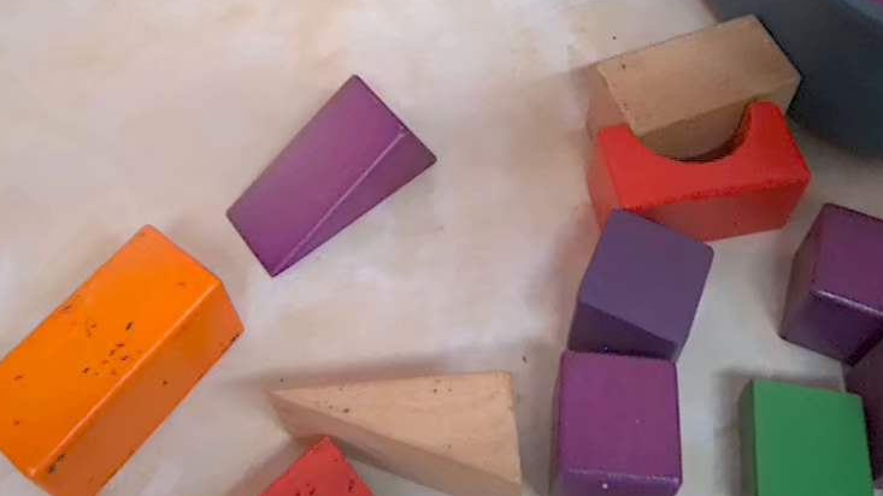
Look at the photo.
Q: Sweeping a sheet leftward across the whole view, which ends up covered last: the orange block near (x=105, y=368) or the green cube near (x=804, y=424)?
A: the orange block
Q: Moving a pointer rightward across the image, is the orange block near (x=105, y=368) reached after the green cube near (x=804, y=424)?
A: no
